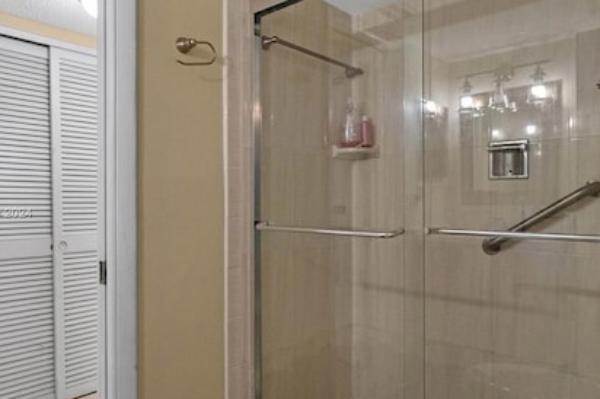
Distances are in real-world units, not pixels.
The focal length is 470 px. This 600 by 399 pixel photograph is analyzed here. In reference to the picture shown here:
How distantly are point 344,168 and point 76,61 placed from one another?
185 cm

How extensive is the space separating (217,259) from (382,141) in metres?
0.81

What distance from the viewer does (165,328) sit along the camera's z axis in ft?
5.64

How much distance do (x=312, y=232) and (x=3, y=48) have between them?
6.42ft

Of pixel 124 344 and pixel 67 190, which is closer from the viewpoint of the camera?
pixel 124 344

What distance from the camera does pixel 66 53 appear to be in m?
2.78

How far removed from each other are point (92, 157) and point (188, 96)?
1.37 metres

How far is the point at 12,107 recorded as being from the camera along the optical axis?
8.50ft

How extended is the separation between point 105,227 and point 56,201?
1.33m

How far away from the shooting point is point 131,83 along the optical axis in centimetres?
163

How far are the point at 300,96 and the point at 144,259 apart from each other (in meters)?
0.92

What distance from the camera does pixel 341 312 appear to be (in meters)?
2.03

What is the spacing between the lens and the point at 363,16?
1912 millimetres

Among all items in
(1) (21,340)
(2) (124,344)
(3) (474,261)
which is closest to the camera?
(2) (124,344)

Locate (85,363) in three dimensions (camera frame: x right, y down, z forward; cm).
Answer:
(-129, 99, 285)

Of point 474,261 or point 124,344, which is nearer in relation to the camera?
point 124,344

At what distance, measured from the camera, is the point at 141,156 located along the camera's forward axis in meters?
1.66

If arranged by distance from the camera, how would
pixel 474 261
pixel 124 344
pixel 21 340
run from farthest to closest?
pixel 21 340 > pixel 474 261 > pixel 124 344

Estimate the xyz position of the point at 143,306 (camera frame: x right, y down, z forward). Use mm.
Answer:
(-550, 378, 1663)

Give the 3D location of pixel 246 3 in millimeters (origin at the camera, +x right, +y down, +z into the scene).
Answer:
(-221, -818, 2011)

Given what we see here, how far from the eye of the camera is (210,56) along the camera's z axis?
6.13 feet

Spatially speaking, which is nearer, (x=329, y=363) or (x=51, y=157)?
(x=329, y=363)

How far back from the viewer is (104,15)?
5.25 feet
